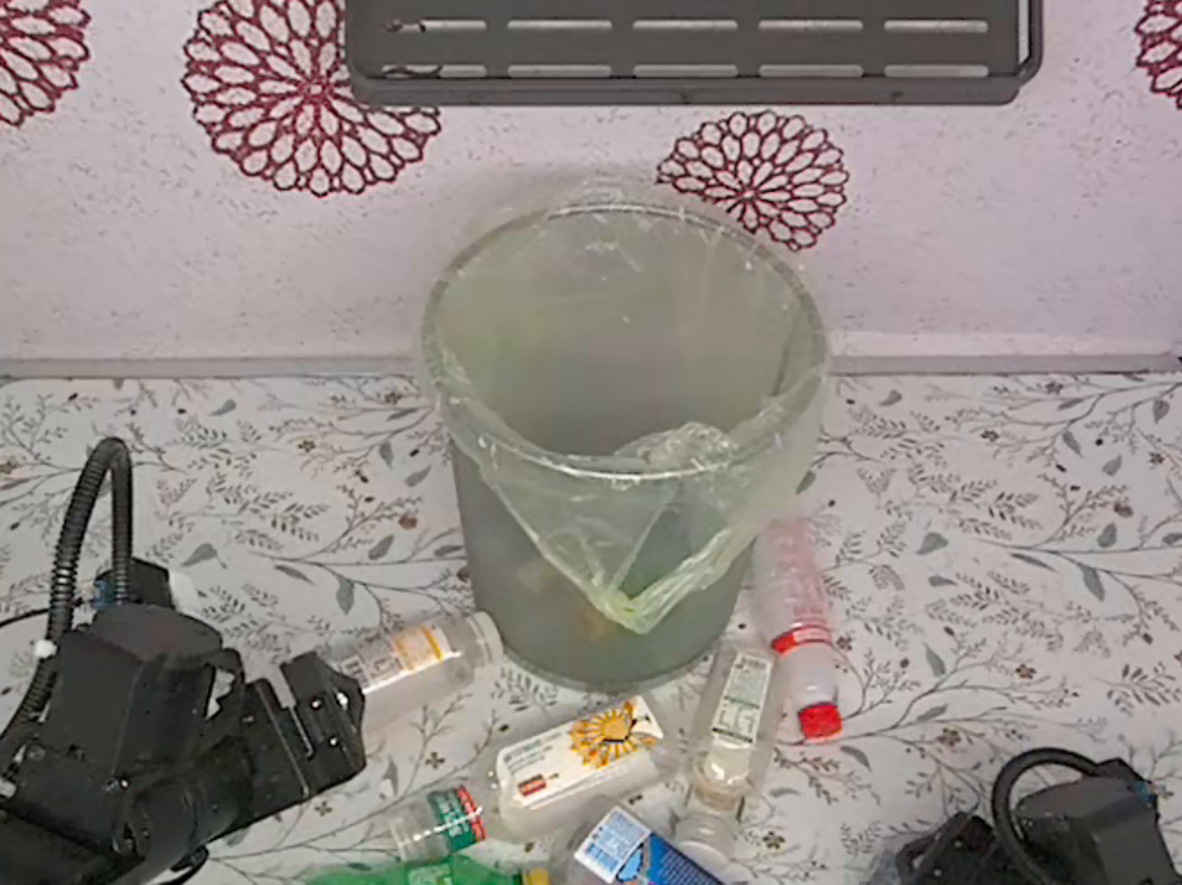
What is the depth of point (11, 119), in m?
1.080
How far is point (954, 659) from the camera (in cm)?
104.0
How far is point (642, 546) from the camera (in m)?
0.825
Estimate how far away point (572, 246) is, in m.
0.960
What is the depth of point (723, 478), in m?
0.790
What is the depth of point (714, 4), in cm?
95.1
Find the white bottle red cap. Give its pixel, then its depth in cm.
(791, 578), 102.0 cm
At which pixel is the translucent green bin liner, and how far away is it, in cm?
(670, 358), 97.0 cm
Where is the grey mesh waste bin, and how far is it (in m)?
(626, 420), 0.809 m
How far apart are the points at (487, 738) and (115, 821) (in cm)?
47.3
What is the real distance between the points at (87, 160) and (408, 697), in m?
0.519
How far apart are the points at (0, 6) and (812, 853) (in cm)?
86.0
